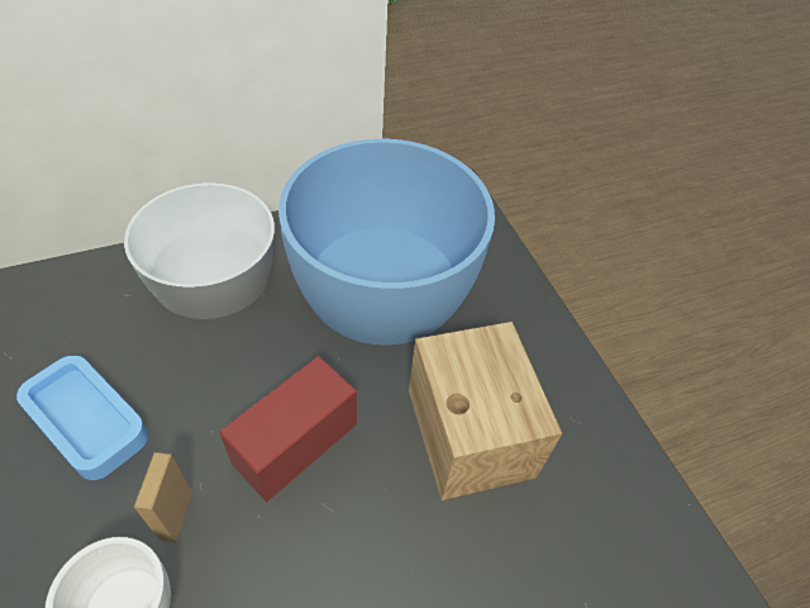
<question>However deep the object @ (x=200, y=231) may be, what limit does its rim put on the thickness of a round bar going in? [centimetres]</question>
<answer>10.6</answer>
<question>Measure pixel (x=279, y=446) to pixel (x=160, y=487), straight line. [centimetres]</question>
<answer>6.8</answer>
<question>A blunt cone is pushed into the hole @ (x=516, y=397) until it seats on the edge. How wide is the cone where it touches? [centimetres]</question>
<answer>0.7</answer>
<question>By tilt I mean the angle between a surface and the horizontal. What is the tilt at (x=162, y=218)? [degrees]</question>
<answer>82</answer>
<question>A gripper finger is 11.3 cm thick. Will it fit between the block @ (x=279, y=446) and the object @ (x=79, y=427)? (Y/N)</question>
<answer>N</answer>
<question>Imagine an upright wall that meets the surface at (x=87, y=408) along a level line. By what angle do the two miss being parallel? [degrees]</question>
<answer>90</answer>
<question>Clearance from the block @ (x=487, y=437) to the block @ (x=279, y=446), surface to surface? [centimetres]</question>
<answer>4.3</answer>
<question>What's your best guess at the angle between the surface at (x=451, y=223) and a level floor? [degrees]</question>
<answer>78</answer>
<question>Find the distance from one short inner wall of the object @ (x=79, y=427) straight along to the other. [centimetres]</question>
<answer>7.5</answer>
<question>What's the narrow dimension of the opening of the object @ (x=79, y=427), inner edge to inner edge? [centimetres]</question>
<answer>3.4</answer>
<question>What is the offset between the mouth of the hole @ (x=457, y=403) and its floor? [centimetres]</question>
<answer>1.9</answer>
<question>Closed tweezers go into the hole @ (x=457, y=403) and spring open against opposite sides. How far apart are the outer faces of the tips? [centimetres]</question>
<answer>1.5</answer>
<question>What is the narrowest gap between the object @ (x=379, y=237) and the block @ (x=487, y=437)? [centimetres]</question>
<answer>2.8</answer>
